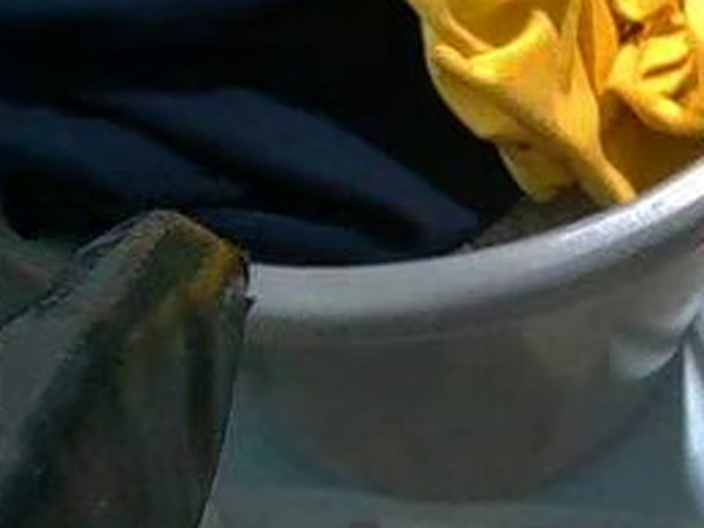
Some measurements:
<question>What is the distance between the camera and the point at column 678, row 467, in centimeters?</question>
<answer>~53.8 cm</answer>
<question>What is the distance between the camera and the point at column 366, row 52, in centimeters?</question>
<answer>~29.8 cm</answer>
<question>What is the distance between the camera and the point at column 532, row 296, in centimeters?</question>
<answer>~25.7 cm</answer>
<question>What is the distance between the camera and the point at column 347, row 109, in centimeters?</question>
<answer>~29.7 cm</answer>
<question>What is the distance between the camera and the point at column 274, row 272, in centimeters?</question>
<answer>~26.8 cm</answer>
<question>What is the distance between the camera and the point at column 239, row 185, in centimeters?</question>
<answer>~27.7 cm</answer>
